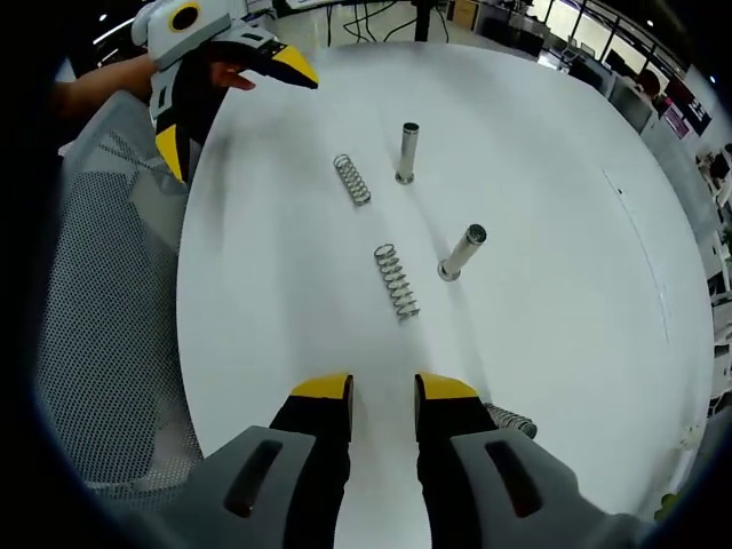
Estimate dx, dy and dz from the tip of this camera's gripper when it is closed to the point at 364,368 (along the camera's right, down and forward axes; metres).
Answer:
(-0.011, 0.002, 0.022)

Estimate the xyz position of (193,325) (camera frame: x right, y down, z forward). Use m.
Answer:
(-0.150, 0.045, 0.156)

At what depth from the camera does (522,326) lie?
0.155m

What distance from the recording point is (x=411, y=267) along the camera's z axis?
6.77 inches

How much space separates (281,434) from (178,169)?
0.558 ft

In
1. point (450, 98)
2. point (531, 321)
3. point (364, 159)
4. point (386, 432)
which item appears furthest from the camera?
point (450, 98)

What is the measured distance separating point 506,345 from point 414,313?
0.238ft

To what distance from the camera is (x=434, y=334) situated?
155mm

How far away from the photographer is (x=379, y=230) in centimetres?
18.2

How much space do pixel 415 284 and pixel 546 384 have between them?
133 mm

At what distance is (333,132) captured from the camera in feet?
0.742

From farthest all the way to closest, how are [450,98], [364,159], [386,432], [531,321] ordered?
[450,98]
[364,159]
[531,321]
[386,432]

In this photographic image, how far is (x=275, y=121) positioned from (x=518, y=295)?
1.043 feet

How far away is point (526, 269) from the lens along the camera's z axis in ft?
0.560

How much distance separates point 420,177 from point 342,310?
131 mm

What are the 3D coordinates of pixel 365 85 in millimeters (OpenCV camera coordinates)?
(-14, -259, 268)

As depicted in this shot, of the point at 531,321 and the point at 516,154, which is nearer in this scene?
the point at 531,321

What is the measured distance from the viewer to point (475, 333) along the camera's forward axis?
0.154 metres

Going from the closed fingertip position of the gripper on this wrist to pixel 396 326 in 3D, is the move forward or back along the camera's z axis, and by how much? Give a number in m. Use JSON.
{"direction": "forward", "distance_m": 0.032}

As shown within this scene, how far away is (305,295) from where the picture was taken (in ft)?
0.541

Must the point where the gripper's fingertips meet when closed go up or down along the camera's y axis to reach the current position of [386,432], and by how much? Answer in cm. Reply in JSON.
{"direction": "down", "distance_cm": 4.3}

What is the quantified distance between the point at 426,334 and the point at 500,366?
61 mm

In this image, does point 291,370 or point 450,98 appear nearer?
point 291,370

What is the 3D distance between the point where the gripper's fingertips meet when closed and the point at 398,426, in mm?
41

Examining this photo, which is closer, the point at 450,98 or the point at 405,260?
the point at 405,260

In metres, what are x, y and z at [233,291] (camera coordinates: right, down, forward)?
(-0.110, 0.016, 0.166)

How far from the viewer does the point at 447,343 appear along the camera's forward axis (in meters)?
0.152
